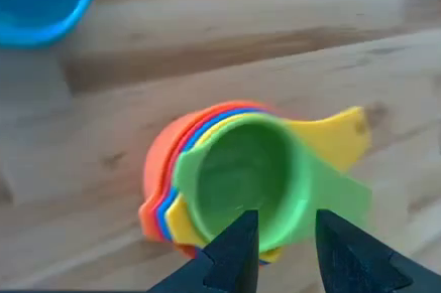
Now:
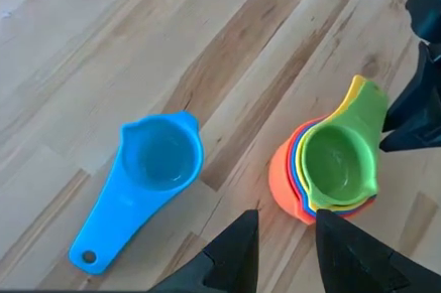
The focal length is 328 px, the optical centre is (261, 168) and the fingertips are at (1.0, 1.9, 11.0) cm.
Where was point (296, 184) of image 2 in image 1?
[171, 172]
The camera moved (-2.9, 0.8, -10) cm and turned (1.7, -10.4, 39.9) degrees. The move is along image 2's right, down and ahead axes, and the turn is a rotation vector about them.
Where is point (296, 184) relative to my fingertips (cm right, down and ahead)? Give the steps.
Same point in image 1: (171, 172)
Lens distortion: small
Corrected for the turn = (171, 172) rotated by (-1.7, 10.4, -39.9) degrees = (254, 217)
Disparity in x = 254 - 296 = -42 px
Pixels from centre = 254 - 261 = -7 px
Depth = (focal length * move right - pixels from centre * move ahead) / disparity = (328 * (-2.9) - (-7) * (-10)) / (-42) = (-951.2 - 70) / (-42) = -1021.2 / (-42) = 24.3 cm
Right of the camera = (x - centre x) * depth / focal length = (296 - 261) * 24.3 / 328 = 2.6 cm
Down from the camera = (y - centre y) * depth / focal length = (184 - 168) * 24.3 / 328 = 1.2 cm
Offset = (right, down, depth) - fingertips = (2.6, 1.2, 24.3) - (1.0, 1.9, 11.0) = (1.6, -0.7, 13.3) cm
Between the fingers? no
